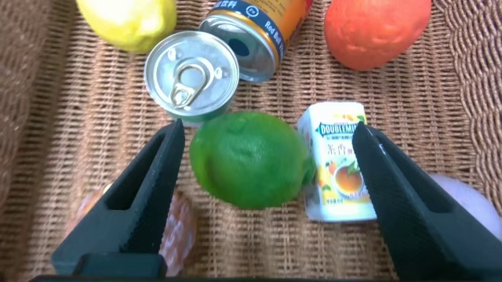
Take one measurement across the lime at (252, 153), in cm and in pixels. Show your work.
Real size: about 5.7 cm
Edge pixels: (252, 111), (252, 209)
Size in pixels = 209 - 111 = 98 px
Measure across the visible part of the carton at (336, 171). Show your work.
Real size: about 8.0 cm
Edge pixels: (329, 102), (342, 221)
Size in pixels = sqrt((342 - 329)^2 + (221 - 102)^2) = 120 px
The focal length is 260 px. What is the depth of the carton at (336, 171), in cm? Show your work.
Distance from the camera = focal length * real size / size in pixels = 260 * 8.0 / 120 = 17.3 cm
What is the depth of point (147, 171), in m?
0.107
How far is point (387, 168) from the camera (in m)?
0.100
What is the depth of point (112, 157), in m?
0.197
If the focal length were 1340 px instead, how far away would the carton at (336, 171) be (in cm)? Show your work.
Distance from the camera = focal length * real size / size in pixels = 1340 * 8.0 / 120 = 89.3 cm
